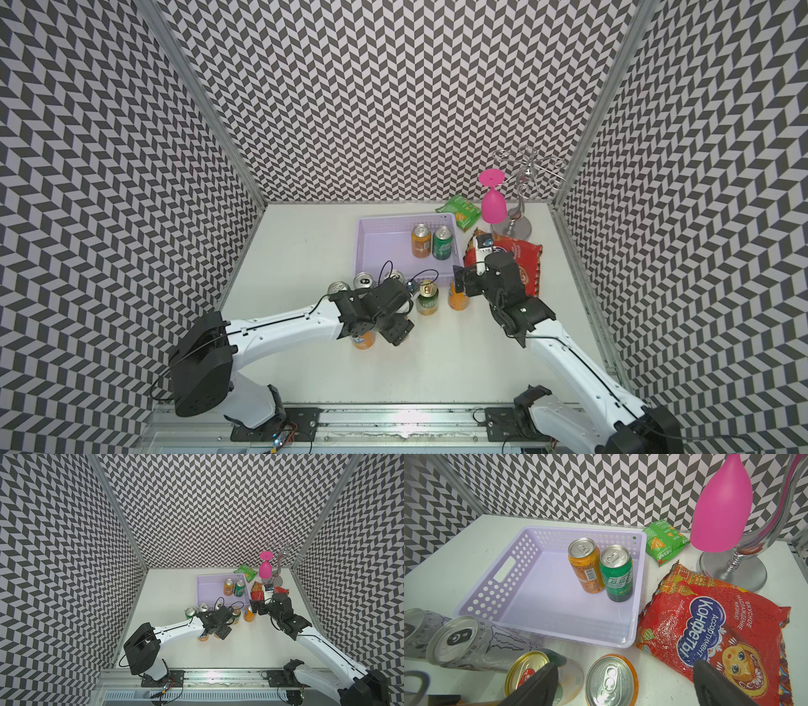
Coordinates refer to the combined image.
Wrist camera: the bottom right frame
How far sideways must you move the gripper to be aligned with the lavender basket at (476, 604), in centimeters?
Left by 30.2 centimeters
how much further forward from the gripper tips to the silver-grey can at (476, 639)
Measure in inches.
Approx. 2.3 inches
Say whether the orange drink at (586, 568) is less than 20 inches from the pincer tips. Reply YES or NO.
YES
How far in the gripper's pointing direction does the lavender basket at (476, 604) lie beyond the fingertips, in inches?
Approx. 7.3 inches
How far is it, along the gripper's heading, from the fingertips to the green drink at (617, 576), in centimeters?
Approx. 17.7 centimeters
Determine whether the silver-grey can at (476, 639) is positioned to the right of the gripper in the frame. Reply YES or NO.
NO
